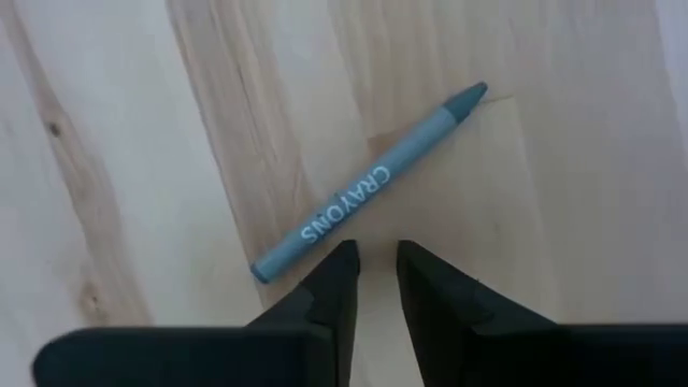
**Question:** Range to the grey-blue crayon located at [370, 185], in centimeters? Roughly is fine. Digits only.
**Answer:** 9

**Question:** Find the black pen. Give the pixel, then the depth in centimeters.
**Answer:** Not in this picture.

